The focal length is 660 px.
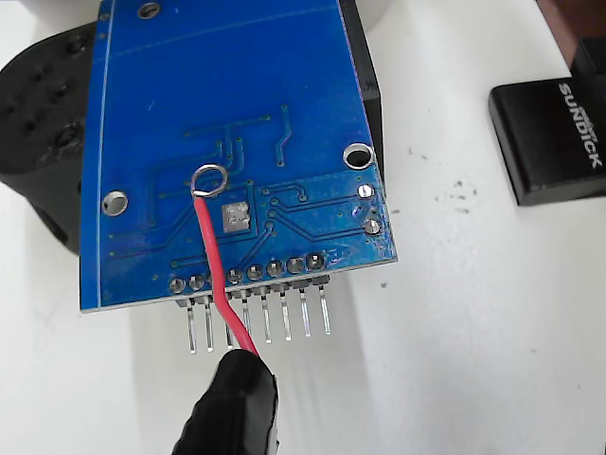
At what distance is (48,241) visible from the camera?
26.7 cm

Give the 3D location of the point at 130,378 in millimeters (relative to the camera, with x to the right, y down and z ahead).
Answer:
(-72, 57, 233)

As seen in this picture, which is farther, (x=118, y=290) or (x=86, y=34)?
(x=86, y=34)

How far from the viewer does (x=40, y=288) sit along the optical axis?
10.05 inches

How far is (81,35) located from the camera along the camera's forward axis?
225 millimetres

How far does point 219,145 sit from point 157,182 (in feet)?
0.069

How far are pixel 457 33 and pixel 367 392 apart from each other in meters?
0.173

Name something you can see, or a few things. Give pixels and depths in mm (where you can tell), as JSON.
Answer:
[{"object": "red wire", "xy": [216, 270]}, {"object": "circuit board", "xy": [227, 85], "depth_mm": 197}, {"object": "white table", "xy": [473, 332], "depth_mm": 228}, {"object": "ring terminal", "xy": [208, 179]}, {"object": "black box", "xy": [554, 133], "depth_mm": 248}]

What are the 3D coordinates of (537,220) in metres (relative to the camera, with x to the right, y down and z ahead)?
(0.086, -0.004, 0.246)

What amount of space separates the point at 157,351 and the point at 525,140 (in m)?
0.166

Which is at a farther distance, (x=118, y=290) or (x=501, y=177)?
(x=501, y=177)

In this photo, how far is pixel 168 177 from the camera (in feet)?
0.607

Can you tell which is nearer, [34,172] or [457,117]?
[34,172]

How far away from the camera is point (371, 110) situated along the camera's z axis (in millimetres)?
198

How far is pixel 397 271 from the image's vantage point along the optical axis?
0.794 ft

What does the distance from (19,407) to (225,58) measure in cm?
16.1

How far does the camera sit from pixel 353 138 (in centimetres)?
18.4

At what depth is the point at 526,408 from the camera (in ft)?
0.701
